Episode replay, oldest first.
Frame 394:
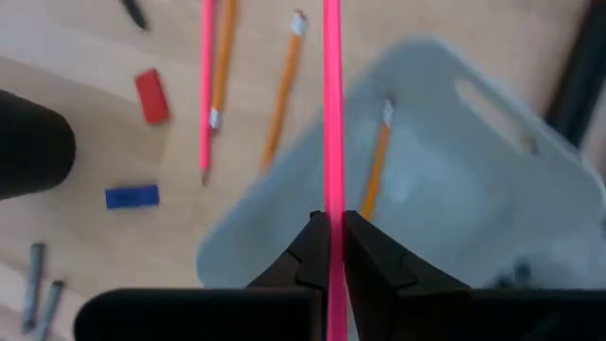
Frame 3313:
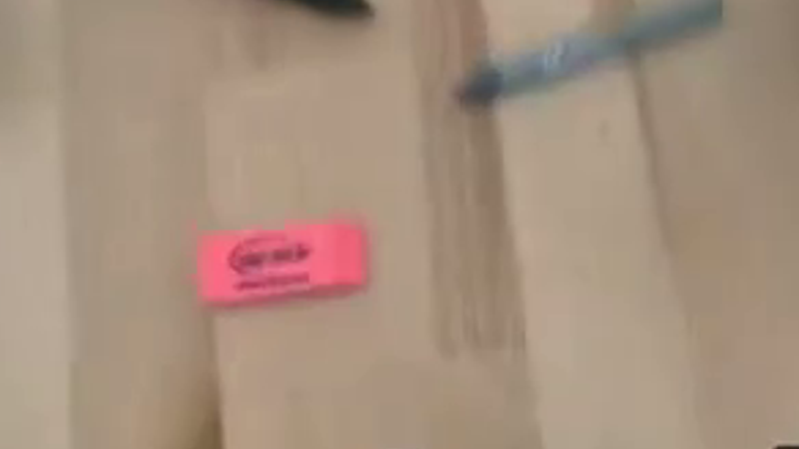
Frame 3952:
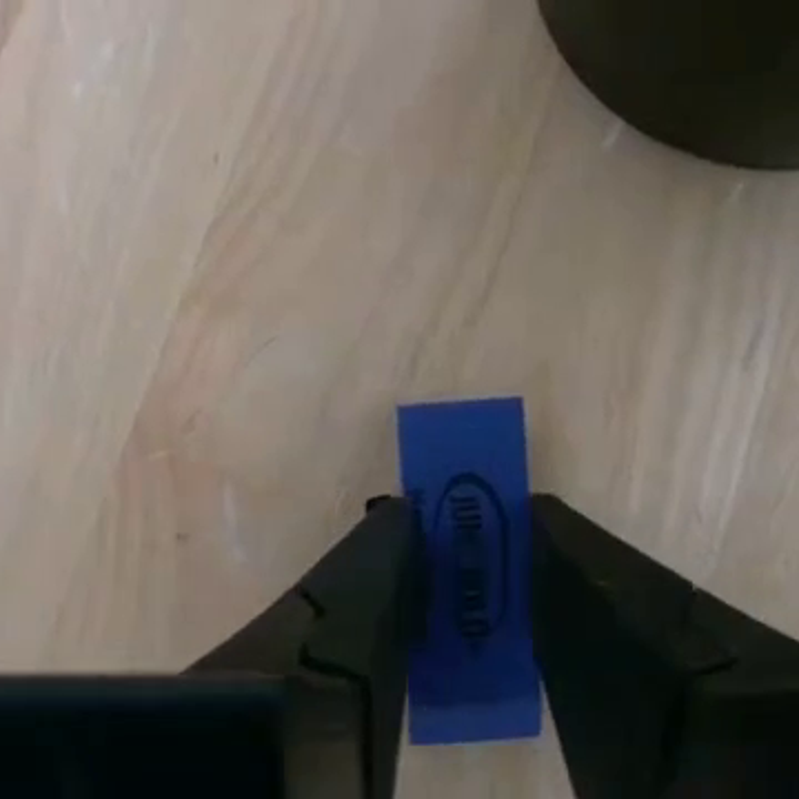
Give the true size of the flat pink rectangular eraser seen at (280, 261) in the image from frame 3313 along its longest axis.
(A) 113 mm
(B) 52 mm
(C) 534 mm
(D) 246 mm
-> B
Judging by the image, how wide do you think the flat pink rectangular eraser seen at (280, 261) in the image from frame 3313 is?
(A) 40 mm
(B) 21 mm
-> B
